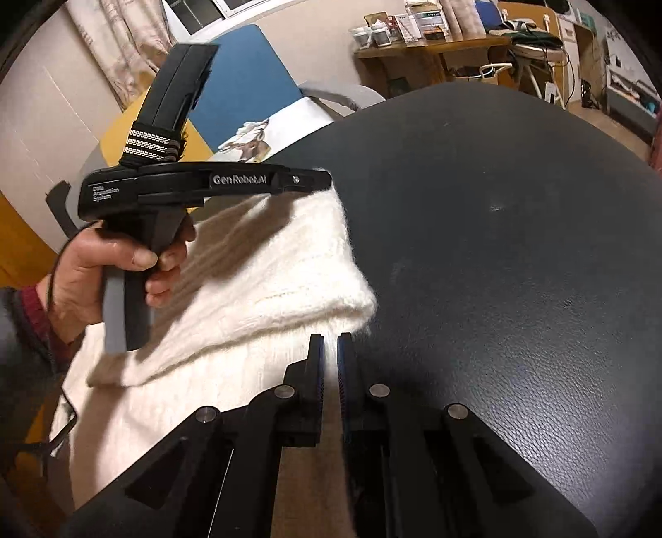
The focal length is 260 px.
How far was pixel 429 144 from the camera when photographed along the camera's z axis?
22.0 centimetres

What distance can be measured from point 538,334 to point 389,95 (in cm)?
129.7

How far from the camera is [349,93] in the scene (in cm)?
46.0

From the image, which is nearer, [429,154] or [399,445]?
[399,445]

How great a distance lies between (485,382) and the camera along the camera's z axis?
0.094 metres

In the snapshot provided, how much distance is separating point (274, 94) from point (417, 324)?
0.906 metres

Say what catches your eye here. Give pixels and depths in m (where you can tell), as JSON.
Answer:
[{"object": "cream knit sweater", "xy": [265, 290]}, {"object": "black leather table", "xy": [497, 248], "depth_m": 0.132}]

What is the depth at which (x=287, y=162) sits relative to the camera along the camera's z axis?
0.319m

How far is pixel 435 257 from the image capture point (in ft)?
0.488

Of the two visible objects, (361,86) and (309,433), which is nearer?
(309,433)

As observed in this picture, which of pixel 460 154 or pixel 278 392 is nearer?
pixel 278 392

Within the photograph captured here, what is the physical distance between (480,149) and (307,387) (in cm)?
24.4

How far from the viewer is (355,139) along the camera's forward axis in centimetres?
28.3

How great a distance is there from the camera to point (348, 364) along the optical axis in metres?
0.095

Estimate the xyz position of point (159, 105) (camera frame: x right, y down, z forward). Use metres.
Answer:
(-0.089, -0.091, 0.090)

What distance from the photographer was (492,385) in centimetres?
9.1

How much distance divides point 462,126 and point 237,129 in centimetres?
78.5

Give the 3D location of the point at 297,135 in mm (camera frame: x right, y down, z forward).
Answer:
(-81, -386, 612)
